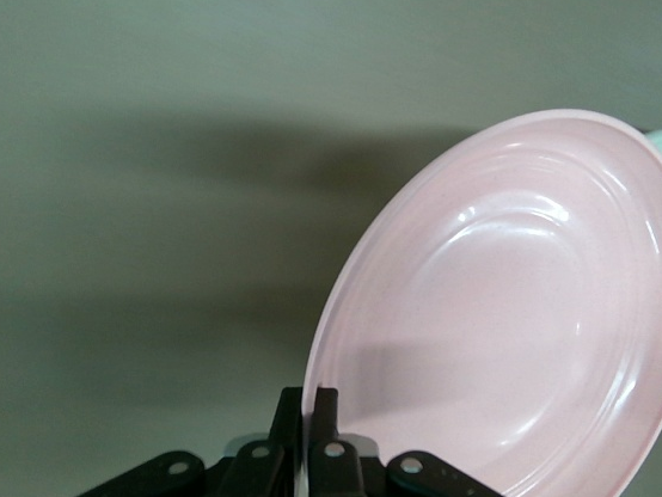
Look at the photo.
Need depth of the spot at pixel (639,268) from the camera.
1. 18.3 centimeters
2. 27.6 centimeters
1
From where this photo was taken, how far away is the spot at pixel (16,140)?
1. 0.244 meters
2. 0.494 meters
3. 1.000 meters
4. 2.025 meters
1
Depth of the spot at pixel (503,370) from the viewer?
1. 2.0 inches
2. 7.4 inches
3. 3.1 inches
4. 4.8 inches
2
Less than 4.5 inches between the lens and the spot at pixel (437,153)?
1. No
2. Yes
1
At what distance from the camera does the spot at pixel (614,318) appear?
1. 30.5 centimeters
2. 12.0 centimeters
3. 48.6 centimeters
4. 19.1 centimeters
4
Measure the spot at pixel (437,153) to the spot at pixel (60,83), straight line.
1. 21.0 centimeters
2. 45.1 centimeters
1
